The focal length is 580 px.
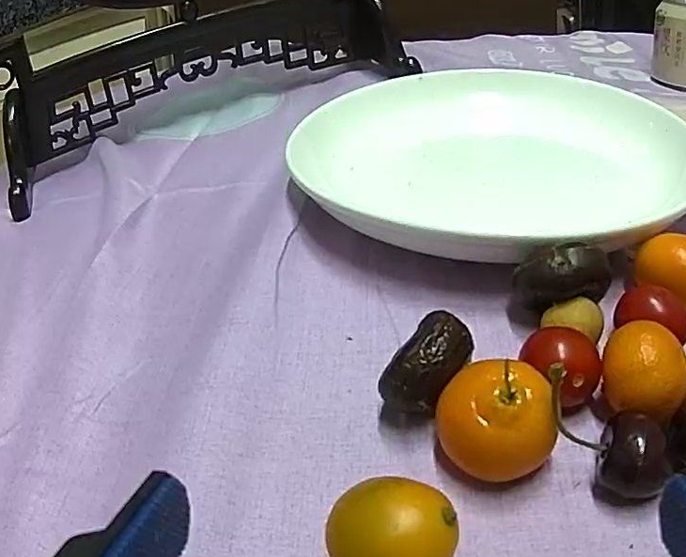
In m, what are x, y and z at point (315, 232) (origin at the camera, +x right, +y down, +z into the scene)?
(-0.015, -0.025, 0.318)

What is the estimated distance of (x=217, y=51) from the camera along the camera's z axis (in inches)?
19.83

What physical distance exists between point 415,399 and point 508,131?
0.271m

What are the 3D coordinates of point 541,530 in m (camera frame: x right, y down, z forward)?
(0.061, 0.080, 0.163)

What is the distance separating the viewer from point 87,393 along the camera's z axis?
9.44 inches

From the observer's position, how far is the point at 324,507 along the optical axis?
0.598 feet

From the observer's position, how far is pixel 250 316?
0.268 meters

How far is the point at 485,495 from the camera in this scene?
177 mm

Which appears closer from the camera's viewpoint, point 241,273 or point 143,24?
point 241,273

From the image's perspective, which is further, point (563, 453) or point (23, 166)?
point (23, 166)

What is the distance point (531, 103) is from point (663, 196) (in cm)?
15.1

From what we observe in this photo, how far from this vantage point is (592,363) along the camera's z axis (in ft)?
0.614

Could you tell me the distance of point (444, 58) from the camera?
1.904 ft

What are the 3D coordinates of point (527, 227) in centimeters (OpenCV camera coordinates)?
(9.5, -2.7, 28.8)

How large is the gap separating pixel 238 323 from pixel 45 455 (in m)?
0.107

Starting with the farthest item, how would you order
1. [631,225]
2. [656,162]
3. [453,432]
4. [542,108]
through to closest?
[542,108]
[656,162]
[631,225]
[453,432]

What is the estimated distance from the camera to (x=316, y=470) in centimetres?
19.5

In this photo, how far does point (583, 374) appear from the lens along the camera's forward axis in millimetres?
186

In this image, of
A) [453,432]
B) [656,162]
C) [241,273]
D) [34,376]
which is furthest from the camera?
[656,162]

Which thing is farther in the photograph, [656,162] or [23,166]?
[23,166]

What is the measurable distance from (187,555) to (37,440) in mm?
98

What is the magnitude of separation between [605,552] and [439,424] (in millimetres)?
68
